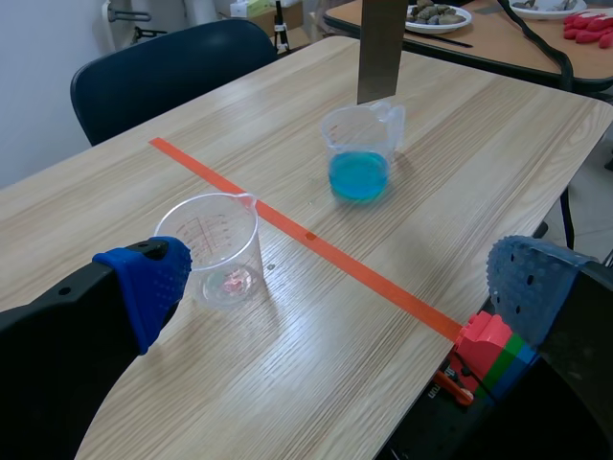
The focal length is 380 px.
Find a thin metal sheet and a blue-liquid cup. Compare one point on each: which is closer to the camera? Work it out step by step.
Thin metal sheet: pixel (384, 16), depth ≈ 33.8 cm
Blue-liquid cup: pixel (362, 134), depth ≈ 48.4 cm
Depths: 33.8 < 48.4
Closer: thin metal sheet
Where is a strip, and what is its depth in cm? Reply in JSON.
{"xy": [428, 315], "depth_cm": 35.4}
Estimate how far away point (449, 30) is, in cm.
81.4
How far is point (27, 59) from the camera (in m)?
1.786
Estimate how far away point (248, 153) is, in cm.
56.2
